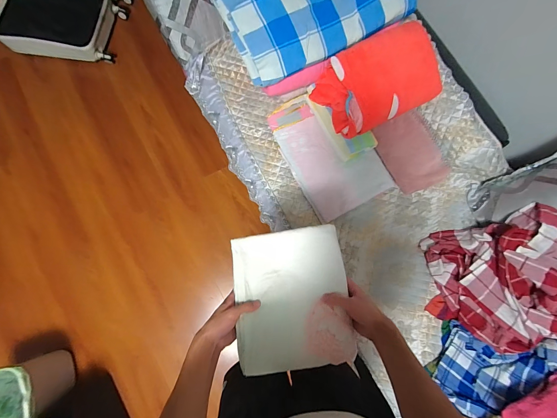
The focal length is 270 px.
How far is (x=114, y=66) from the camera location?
148.7 cm

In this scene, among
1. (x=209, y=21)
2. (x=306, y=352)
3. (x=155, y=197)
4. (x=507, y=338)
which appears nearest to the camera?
(x=306, y=352)

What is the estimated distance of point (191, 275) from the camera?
4.396 feet

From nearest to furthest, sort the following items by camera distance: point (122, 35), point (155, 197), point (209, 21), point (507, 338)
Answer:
point (507, 338) < point (209, 21) < point (155, 197) < point (122, 35)

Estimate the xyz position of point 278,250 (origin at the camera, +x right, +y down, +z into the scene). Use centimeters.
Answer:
(0.0, 8.7, 55.2)

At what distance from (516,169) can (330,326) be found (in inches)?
35.64

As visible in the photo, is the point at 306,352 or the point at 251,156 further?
the point at 251,156

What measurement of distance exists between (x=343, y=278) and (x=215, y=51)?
39.53 inches

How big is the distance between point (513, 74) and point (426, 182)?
1.659 feet

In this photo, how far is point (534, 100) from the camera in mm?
885

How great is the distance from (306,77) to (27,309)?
1610 mm

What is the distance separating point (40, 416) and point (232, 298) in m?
1.185

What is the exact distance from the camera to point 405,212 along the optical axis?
0.995 m

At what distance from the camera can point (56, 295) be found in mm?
1250

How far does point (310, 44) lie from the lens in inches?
32.94

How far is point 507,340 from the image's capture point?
78.8 centimetres

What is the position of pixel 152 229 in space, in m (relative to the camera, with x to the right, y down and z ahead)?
(-0.635, 0.103, 1.340)

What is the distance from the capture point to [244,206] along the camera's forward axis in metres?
1.383

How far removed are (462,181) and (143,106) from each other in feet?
5.161

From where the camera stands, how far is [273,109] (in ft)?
3.516

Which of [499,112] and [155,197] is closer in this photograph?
[499,112]

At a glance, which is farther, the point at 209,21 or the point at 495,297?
the point at 209,21

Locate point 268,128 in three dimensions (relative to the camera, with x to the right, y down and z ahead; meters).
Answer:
(-0.042, -0.323, 1.064)
